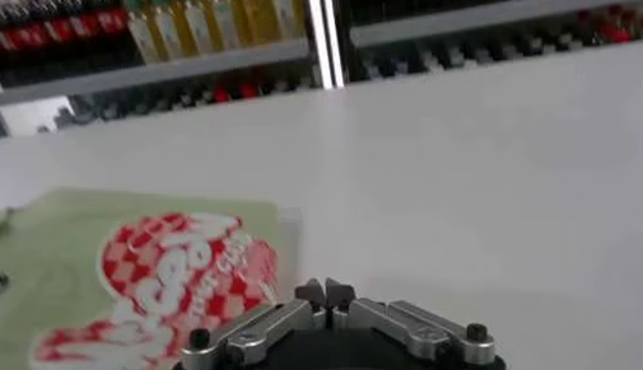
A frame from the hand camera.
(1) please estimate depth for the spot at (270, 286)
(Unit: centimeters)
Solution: The spot at (270, 286) sits 24.6 centimeters from the camera.
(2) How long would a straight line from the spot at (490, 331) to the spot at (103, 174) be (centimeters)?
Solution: Measured point to point, the spot at (490, 331) and the spot at (103, 174) are 40.9 centimeters apart.
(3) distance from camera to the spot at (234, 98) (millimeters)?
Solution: The spot at (234, 98) is at a depth of 1154 millimeters.
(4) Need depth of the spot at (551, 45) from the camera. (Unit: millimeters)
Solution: The depth of the spot at (551, 45) is 1090 millimeters.
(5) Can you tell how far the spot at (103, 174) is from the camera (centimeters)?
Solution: The spot at (103, 174) has a depth from the camera of 45.2 centimeters.
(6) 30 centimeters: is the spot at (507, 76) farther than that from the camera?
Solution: Yes.
